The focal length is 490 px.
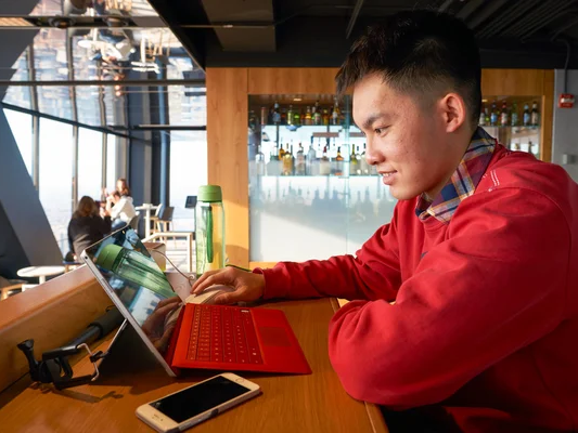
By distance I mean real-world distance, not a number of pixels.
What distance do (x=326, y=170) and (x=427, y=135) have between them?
12.2ft

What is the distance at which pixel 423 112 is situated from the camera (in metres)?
0.98

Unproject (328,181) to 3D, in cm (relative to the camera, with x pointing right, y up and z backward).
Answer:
(38, 34, -471)

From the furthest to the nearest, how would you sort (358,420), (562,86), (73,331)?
1. (562,86)
2. (73,331)
3. (358,420)

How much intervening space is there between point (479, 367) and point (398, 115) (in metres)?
0.50

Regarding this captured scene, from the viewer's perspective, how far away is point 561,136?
15.0ft

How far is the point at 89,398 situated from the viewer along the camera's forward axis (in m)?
0.79

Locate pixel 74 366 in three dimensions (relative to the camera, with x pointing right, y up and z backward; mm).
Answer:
(-406, -284, -939)

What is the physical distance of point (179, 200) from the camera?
16039mm

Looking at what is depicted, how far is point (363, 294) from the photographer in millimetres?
1444

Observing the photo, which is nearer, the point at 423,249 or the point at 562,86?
the point at 423,249

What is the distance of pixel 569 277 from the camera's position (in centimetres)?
79

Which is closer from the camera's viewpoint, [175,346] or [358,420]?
[358,420]

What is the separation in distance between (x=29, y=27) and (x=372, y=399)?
13.3ft

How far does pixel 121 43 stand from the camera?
4.39 meters

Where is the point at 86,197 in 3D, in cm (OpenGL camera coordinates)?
(-238, 22, -581)

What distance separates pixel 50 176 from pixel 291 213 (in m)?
6.31

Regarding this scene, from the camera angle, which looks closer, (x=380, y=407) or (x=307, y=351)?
(x=380, y=407)

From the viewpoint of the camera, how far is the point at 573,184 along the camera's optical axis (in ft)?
2.81

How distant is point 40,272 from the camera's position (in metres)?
5.36

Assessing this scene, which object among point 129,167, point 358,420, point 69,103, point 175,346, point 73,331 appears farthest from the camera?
point 129,167

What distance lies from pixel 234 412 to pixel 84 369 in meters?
0.35

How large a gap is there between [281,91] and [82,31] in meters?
1.73
